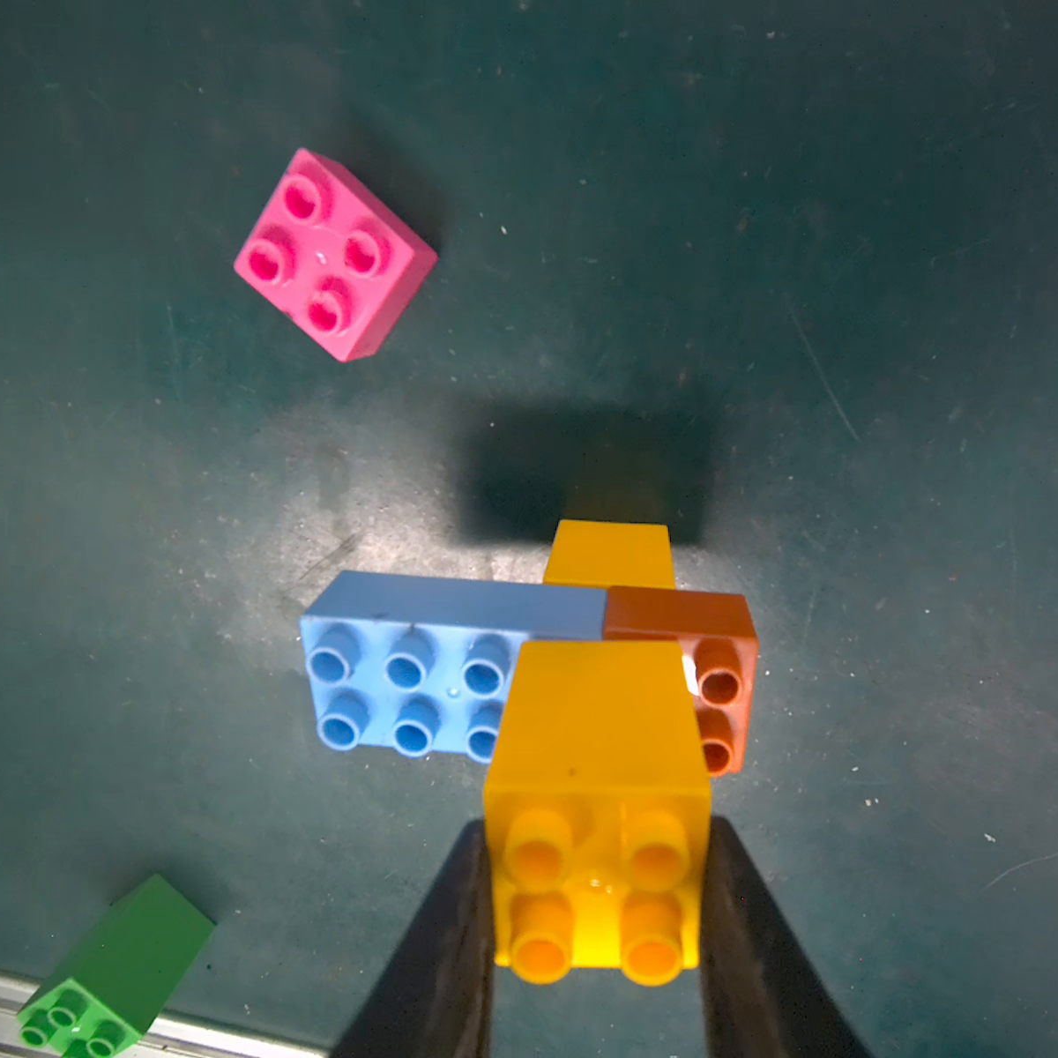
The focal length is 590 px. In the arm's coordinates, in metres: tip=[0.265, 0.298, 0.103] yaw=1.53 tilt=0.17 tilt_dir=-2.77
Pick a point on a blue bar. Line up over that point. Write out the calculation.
Blue bar: pixel (407, 695)
Going straight down, the gripper lands at: (584, 858)
Error right in the picture ≈ -0.040 m
Error up in the picture ≈ 0.004 m
Picture right, in the arm's axes = (cos(yaw), sin(yaw)) = (cos(1.53), sin(1.53)) = (0.041, 0.999)
Picture up, in the arm's axes = (-sin(yaw), cos(yaw)) = (-0.999, 0.041)
Move = error right × picture right + error up × picture up = -0.040 × (0.041, 0.999) + 0.004 × (-0.999, 0.041) = (-0.006, -0.040) m
Goal = tip + move = (0.265, 0.298) + (-0.006, -0.040) = (0.259, 0.258) m
Distance to move = √((-0.006)² + (-0.040)²) = 0.040 m
Lined up before moving (within 0.02 m)? 0.040 ≥ 0.02, so no
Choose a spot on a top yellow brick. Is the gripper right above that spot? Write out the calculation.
Top yellow brick: pixel (598, 732)
Going straight down, the gripper lands at: (584, 858)
Error right in the picture ≈ 0.002 m
Error up in the picture ≈ 0.021 m
Picture right, in the arm's axes = (cos(yaw), sin(yaw)) = (cos(1.53), sin(1.53)) = (0.041, 0.999)
Picture up, in the arm's axes = (-sin(yaw), cos(yaw)) = (-0.999, 0.041)
Move = error right × picture right + error up × picture up = 0.002 × (0.041, 0.999) + 0.021 × (-0.999, 0.041) = (-0.021, 0.003) m
Goal = tip + move = (0.265, 0.298) + (-0.021, 0.003) = (0.244, 0.301) m
Distance to move = √((-0.021)² + 0.003²) = 0.021 m
Lined up (within 0.02 m)? 0.021 ≥ 0.02, so no
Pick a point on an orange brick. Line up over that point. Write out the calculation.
Orange brick: pixel (719, 687)
Going straight down, the gripper lands at: (584, 858)
Error right in the picture ≈ 0.026 m
Error up in the picture ≈ 0.009 m
Picture right, in the arm's axes = (cos(yaw), sin(yaw)) = (cos(1.53), sin(1.53)) = (0.041, 0.999)
Picture up, in the arm's axes = (-sin(yaw), cos(yaw)) = (-0.999, 0.041)
Move = error right × picture right + error up × picture up = 0.026 × (0.041, 0.999) + 0.009 × (-0.999, 0.041) = (-0.008, 0.026) m
Goal = tip + move = (0.265, 0.298) + (-0.008, 0.026) = (0.257, 0.324) m
Distance to move = √((-0.008)² + 0.026²) = 0.027 m
Lined up before moving (within 0.02 m)? 0.027 ≥ 0.02, so no
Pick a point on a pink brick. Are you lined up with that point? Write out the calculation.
Pink brick: pixel (334, 254)
Going straight down, the gripper lands at: (584, 858)
Error right in the picture ≈ -0.065 m
Error up in the picture ≈ 0.090 m
Picture right, in the arm's axes = (cos(yaw), sin(yaw)) = (cos(1.53), sin(1.53)) = (0.041, 0.999)
Picture up, in the arm's axes = (-sin(yaw), cos(yaw)) = (-0.999, 0.041)
Move = error right × picture right + error up × picture up = -0.065 × (0.041, 0.999) + 0.090 × (-0.999, 0.041) = (-0.093, -0.061) m
Goal = tip + move = (0.265, 0.298) + (-0.093, -0.061) = (0.172, 0.237) m
Distance to move = √((-0.093)² + (-0.061)²) = 0.111 m
Lined up (within 0.02 m)? 0.111 ≥ 0.02, so no
